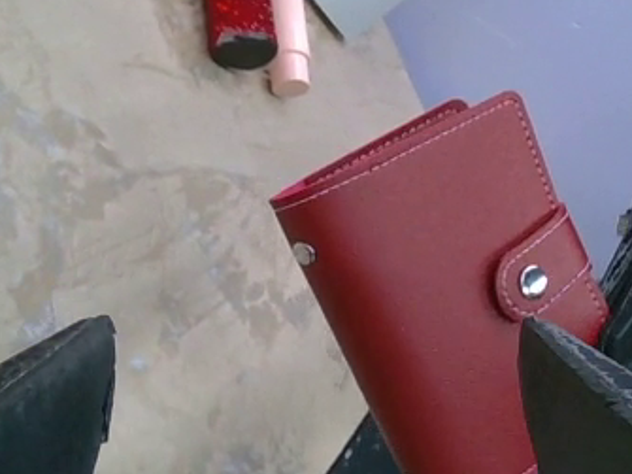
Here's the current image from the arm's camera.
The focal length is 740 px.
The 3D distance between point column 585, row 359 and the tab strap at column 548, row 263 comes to 10 cm.
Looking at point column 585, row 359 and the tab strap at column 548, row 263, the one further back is the tab strap at column 548, row 263.
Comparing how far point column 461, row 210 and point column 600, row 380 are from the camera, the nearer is point column 600, row 380.
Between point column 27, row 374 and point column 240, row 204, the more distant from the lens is point column 240, row 204.
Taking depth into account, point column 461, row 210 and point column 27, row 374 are 12 cm apart.
